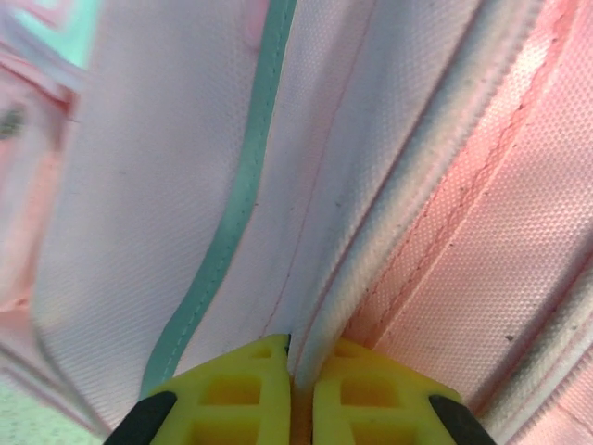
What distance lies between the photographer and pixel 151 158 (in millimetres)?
137

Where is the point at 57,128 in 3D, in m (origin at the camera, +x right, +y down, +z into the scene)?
(-0.105, -0.041, 0.158)

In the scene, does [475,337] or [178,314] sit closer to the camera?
[475,337]

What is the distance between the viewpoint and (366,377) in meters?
0.070

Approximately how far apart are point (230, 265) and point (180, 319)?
0.030 metres

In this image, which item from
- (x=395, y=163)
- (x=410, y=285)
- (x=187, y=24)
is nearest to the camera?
(x=395, y=163)

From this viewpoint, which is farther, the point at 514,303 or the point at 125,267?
the point at 125,267

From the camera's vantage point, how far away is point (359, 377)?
0.070 m

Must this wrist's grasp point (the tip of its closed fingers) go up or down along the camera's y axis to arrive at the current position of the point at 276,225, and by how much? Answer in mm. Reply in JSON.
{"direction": "up", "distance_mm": 33}

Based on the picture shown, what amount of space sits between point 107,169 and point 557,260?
0.151 metres

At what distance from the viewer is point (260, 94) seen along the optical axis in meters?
0.114

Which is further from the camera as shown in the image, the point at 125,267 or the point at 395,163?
the point at 125,267

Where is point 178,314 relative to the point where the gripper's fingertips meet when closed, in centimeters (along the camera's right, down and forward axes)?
(-4.5, 0.0, 3.9)

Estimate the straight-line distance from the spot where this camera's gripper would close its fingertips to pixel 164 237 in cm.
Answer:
7.0

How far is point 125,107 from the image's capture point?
14.2cm

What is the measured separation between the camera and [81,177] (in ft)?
0.489

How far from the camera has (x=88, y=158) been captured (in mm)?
148

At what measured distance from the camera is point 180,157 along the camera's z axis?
0.431 ft

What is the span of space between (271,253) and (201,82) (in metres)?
0.067

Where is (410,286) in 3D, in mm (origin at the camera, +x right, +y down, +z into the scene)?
(27, 15, 87)

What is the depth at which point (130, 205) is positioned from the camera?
13.9cm

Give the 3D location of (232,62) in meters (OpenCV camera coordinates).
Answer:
(-0.021, -0.053, 0.120)

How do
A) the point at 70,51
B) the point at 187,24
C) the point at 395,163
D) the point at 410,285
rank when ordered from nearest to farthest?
1. the point at 395,163
2. the point at 410,285
3. the point at 187,24
4. the point at 70,51

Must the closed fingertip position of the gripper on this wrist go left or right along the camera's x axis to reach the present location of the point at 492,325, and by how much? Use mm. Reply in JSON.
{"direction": "right", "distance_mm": 44}

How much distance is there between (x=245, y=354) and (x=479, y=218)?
6.1 cm

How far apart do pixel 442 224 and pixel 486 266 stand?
0.046 ft

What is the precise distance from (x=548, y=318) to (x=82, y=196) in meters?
0.164
